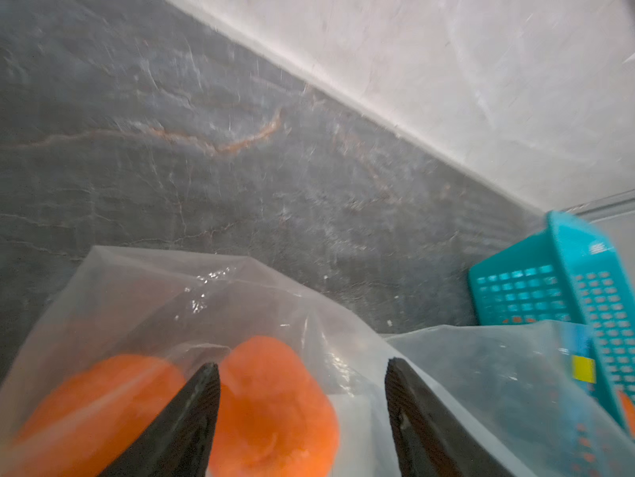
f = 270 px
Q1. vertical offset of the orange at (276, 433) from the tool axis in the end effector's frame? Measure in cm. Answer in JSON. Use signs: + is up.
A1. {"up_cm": -4.5}

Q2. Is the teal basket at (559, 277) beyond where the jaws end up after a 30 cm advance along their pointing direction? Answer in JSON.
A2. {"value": false}

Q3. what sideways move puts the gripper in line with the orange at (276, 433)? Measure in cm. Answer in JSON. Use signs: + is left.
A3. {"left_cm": 1.2}

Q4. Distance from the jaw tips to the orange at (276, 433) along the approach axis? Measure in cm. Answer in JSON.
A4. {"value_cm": 0.7}

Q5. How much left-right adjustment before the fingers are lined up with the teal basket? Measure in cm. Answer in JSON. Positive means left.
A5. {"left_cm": -23.9}

